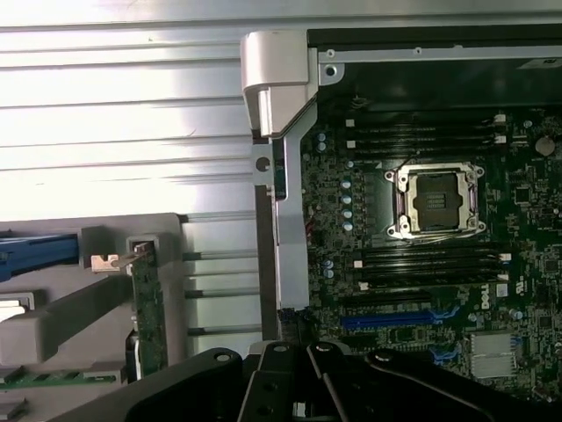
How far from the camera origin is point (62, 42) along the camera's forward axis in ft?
1.147

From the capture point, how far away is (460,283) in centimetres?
34.3

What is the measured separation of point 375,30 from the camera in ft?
0.628

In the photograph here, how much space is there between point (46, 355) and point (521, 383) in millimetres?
433

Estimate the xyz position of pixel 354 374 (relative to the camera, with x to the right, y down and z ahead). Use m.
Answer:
(0.019, 0.042, 0.090)

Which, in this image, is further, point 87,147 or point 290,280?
point 87,147

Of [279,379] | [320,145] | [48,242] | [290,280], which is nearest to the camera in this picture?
[279,379]

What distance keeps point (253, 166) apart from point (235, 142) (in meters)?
0.163

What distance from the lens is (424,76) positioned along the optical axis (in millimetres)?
234

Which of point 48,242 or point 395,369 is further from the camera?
point 48,242

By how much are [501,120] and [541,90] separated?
0.046m

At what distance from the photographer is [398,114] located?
0.340 m

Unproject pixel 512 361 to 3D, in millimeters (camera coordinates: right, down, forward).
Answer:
(239, 151, 351)

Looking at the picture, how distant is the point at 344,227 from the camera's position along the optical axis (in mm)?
337

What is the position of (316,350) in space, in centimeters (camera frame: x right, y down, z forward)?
(1.1, 4.3, 10.9)

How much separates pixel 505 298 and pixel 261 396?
36.5 centimetres

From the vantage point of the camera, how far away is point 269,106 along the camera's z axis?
19.5 centimetres

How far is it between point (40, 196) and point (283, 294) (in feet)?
0.997

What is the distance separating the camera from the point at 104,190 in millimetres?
356

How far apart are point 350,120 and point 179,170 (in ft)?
0.588

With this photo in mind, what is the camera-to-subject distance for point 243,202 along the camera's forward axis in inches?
14.21

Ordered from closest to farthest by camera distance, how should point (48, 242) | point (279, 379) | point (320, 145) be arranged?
point (279, 379), point (48, 242), point (320, 145)
